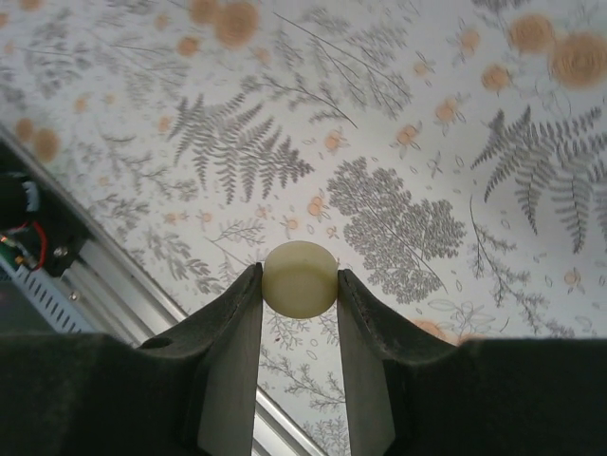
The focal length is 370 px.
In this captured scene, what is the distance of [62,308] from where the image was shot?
42.2 cm

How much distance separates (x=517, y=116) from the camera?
0.28 metres

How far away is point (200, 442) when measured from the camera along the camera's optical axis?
0.07 meters

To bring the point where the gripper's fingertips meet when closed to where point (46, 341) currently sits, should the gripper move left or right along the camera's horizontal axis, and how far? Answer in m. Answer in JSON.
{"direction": "left", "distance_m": 0.022}

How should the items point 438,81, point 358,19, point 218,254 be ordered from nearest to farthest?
point 438,81
point 358,19
point 218,254

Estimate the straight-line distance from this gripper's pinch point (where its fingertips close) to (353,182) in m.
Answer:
0.19

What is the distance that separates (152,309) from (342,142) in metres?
0.26

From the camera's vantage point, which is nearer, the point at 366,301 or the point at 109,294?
the point at 366,301

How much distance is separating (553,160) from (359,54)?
0.17 meters

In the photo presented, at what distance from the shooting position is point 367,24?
0.32 metres

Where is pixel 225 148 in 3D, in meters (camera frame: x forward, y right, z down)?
(0.359, -0.077, -0.075)

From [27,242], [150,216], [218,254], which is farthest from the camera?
[27,242]

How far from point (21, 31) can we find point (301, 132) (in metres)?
0.38

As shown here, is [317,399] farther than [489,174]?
Yes

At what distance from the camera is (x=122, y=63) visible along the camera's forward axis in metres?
0.40

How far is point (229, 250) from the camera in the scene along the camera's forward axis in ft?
1.17

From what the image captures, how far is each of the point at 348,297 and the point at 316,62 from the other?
277 millimetres

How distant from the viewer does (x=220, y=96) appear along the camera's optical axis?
0.36 m

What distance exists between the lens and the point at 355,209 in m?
0.32

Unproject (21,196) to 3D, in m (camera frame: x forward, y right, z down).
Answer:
(0.405, -0.311, -0.033)

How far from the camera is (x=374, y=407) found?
0.236ft

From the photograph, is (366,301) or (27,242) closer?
(366,301)

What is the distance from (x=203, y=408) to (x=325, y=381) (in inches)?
11.38

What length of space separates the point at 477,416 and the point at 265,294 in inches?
4.23

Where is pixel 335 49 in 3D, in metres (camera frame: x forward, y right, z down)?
(0.327, 0.026, -0.155)

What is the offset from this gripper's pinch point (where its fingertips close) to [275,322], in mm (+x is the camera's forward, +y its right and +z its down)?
(193, -26, 69)

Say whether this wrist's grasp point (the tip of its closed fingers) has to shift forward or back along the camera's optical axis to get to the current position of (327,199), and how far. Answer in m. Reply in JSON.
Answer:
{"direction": "forward", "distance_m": 0.179}
